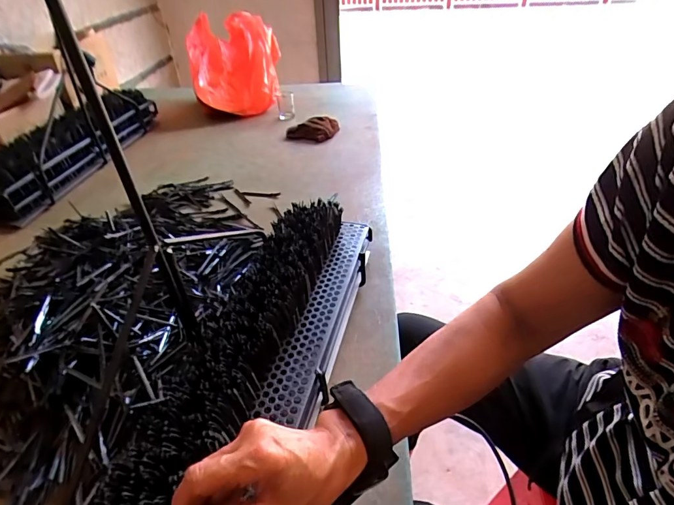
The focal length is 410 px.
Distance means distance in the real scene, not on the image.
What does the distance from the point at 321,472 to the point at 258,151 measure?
2.921 feet

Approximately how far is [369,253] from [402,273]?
820mm

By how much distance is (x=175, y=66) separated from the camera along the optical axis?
1728 mm

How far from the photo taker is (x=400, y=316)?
71.5cm

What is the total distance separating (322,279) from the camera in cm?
56.9

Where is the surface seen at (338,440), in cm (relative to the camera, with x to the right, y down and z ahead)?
(0.1, 14.1, 30.8)

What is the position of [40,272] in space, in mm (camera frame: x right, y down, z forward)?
(-433, 29, 605)

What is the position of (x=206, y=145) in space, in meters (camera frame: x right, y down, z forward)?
(-0.337, -0.277, 1.061)

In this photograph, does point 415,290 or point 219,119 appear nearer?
point 219,119

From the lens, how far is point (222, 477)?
0.25m

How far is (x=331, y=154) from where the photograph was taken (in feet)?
3.46

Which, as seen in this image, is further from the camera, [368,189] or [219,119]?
[219,119]

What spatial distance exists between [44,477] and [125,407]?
0.313ft

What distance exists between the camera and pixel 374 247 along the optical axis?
2.395 feet

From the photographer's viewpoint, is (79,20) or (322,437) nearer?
(322,437)

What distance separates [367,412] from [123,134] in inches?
40.51

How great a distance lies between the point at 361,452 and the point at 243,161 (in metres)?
0.82

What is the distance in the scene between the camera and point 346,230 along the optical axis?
66.6 cm

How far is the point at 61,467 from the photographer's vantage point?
17.61 inches

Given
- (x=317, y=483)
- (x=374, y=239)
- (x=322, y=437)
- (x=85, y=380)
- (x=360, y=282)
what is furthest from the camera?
(x=374, y=239)

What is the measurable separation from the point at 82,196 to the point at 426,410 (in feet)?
3.03

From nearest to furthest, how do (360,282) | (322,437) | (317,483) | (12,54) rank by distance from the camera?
(317,483)
(322,437)
(360,282)
(12,54)

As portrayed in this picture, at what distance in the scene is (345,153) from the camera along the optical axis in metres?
1.04
